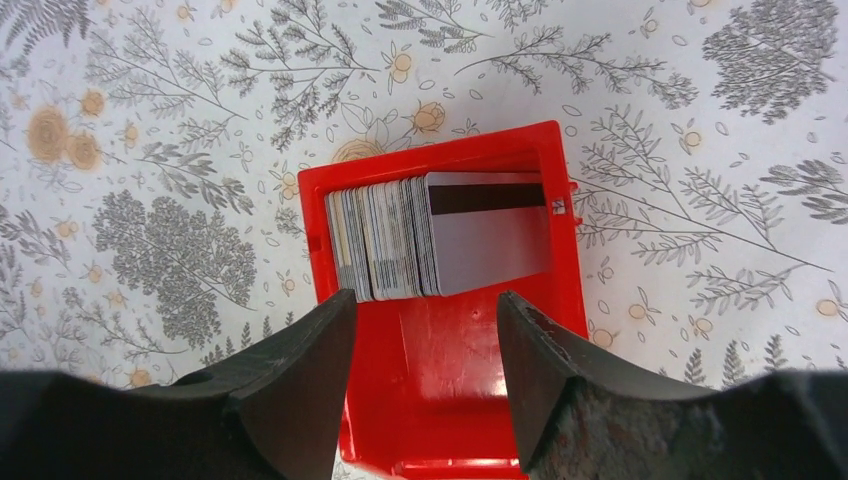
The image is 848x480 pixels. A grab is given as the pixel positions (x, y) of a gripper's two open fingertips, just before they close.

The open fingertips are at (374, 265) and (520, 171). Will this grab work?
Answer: No

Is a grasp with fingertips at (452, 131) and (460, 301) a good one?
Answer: Yes

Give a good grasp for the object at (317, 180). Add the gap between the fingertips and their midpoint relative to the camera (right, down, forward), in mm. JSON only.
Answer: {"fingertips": [[432, 132], [454, 307]], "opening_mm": 87, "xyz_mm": [8, -12, 214]}

